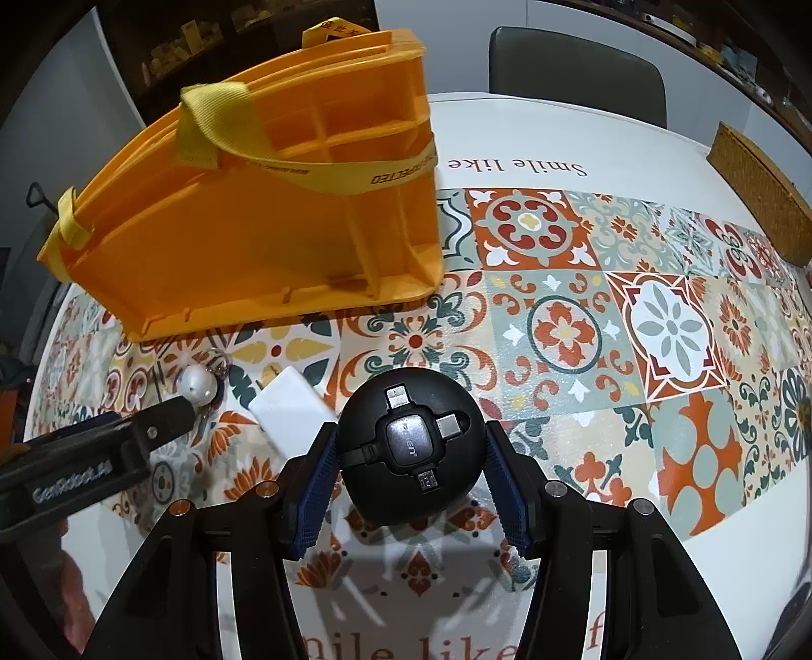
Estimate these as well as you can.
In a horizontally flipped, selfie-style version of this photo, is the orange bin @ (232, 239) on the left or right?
Right.
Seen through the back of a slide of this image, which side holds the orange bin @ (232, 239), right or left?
Right.
